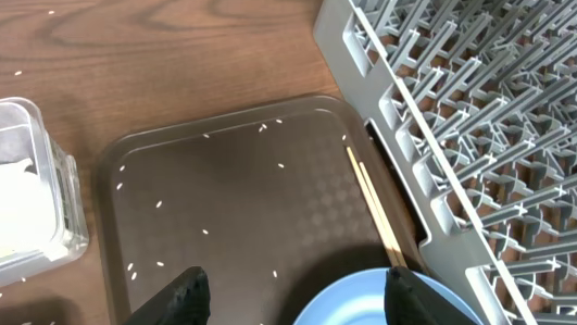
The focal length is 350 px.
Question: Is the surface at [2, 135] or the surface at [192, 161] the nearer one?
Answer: The surface at [2, 135].

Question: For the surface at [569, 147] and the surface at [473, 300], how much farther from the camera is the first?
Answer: ~12.3 centimetres.

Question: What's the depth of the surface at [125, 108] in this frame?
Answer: ~40.3 centimetres.

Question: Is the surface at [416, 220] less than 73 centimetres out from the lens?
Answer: Yes.

